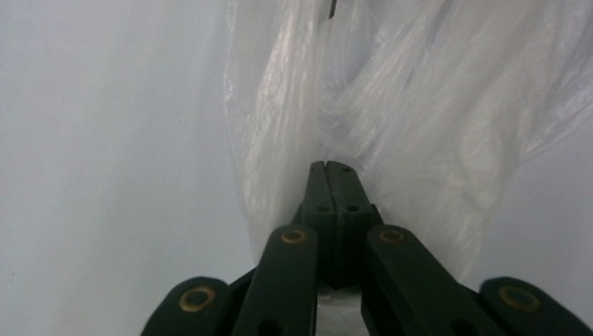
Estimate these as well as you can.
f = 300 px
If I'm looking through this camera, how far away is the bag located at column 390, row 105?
4.2 inches.
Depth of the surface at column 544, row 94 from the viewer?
3.7 inches.
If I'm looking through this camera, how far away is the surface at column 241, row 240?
4.7 inches.
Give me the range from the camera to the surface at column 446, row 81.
4.1 inches.
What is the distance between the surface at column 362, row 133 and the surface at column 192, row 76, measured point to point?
3.1 inches.
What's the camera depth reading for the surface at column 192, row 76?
5.2 inches.
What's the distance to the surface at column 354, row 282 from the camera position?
3.1 inches.
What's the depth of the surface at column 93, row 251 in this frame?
5.1 inches.
